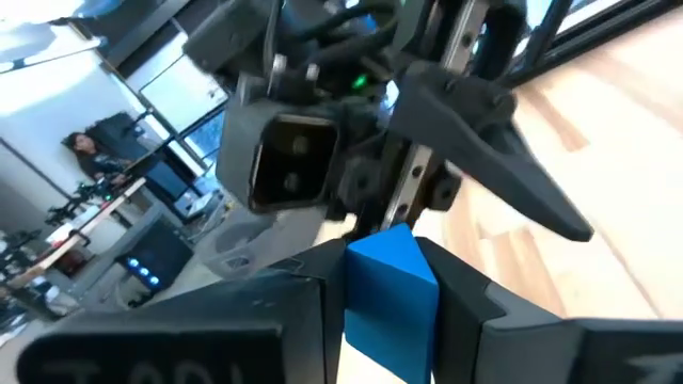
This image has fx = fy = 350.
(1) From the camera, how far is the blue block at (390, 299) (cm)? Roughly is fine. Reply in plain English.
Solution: Seen from the camera, the blue block at (390, 299) lies at a depth of 9 centimetres.
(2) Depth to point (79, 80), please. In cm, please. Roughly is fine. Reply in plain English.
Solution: The distance between the lens and point (79, 80) is 420 centimetres.
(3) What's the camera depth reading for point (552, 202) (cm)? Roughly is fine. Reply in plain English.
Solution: The distance between the lens and point (552, 202) is 11 centimetres.
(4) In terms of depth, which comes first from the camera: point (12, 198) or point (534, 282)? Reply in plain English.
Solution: Looking at point (12, 198) and point (534, 282), the camera sits closer to point (534, 282).
